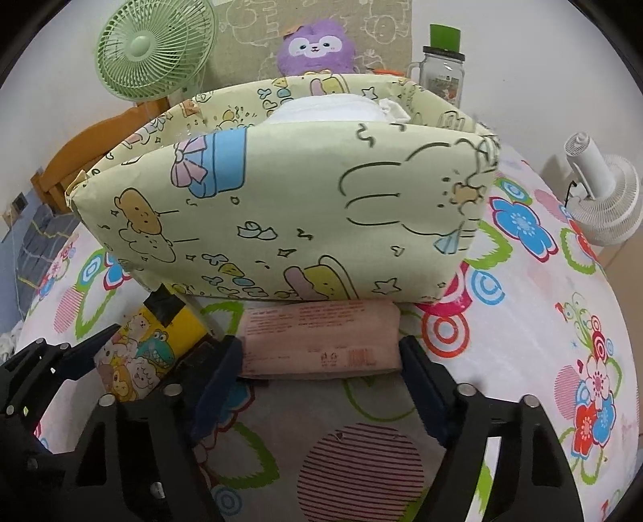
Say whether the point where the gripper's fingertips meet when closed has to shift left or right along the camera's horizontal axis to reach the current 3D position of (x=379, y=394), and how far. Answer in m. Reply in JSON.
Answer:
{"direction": "right", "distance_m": 0.028}

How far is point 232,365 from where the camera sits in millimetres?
94

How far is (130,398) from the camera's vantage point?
0.276 ft

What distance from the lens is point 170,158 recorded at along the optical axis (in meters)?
0.064

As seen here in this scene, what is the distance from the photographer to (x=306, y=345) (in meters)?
0.112

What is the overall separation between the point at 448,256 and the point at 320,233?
5.5 cm

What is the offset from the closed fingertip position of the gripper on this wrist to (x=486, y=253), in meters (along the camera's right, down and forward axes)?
(0.122, -0.052, 0.022)

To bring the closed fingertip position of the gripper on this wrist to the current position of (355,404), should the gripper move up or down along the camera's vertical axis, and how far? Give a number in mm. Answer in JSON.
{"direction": "down", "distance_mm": 25}

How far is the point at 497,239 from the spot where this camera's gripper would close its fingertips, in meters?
0.159

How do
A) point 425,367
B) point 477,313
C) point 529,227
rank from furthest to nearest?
point 529,227 > point 477,313 > point 425,367

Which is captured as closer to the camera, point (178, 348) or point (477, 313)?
point (178, 348)

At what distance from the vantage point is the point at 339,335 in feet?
0.367

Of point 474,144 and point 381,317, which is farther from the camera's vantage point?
point 381,317

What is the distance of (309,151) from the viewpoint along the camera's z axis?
2.47 inches

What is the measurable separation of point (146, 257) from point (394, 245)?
11.7cm

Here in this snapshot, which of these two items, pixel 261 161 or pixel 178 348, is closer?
pixel 261 161

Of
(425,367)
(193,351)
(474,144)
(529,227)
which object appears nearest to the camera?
(474,144)

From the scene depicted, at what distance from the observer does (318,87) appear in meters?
0.158

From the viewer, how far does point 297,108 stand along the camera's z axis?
10.6cm

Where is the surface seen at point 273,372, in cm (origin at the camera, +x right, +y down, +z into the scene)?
(-2.1, 4.5, 10.6)

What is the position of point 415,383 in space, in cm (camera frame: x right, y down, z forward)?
(3.8, 4.3, 8.6)

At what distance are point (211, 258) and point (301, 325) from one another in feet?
0.173

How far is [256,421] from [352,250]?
0.300 ft

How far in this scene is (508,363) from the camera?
0.341 ft

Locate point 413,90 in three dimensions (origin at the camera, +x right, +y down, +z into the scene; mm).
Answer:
(63, -124, 123)

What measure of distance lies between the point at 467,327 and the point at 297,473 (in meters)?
0.118

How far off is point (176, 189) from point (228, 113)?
0.156 meters
